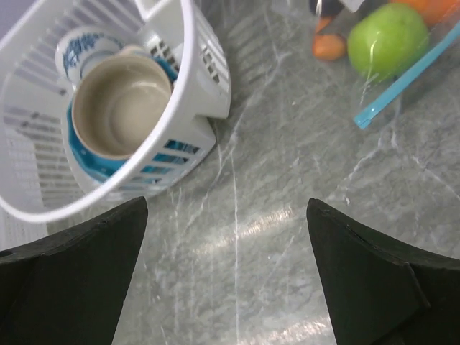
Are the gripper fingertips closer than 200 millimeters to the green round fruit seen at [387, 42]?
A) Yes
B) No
B
